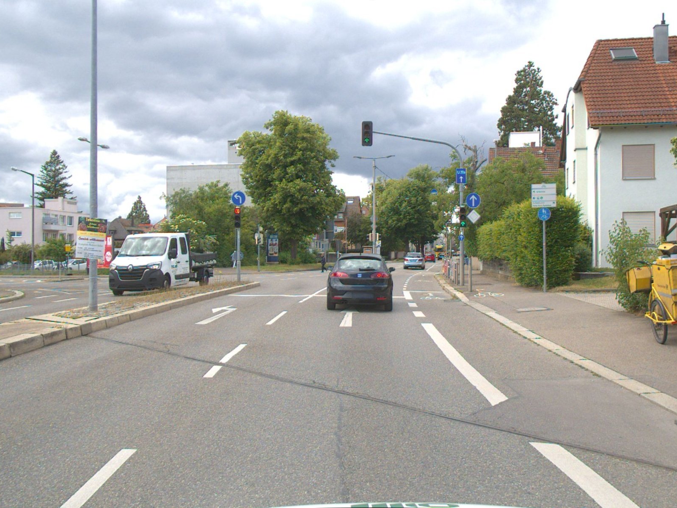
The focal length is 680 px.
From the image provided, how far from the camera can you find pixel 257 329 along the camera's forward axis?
44.9 ft

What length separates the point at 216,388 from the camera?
7697mm

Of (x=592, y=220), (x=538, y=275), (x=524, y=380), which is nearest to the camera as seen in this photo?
(x=524, y=380)

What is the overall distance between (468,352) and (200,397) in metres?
4.90

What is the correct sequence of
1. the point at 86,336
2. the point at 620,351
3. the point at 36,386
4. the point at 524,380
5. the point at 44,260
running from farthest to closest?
the point at 44,260 > the point at 86,336 > the point at 620,351 > the point at 524,380 > the point at 36,386

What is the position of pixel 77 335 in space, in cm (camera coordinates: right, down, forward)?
(-448, 134, 1197)

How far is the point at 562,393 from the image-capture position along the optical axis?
764 cm

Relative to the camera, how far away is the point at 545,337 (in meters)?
12.3

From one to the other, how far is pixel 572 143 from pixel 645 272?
77.3 ft

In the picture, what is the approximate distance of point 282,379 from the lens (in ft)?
27.5

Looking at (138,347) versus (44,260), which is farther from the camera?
(44,260)

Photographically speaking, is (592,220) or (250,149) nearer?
(592,220)

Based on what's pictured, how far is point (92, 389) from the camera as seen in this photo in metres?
7.58

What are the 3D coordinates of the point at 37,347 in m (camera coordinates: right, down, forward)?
(-4.48, 1.32, 10.39)

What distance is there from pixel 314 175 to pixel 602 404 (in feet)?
202

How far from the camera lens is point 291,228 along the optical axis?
6606 centimetres

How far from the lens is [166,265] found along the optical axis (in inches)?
1005

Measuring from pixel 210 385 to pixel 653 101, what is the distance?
88.9 feet

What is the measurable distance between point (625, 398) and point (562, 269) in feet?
53.7

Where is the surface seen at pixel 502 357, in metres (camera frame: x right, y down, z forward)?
(2.43, 1.47, 10.06)

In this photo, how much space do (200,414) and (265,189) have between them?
6292 centimetres

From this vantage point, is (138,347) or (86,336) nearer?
(138,347)

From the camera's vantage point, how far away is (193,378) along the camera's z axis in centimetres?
834
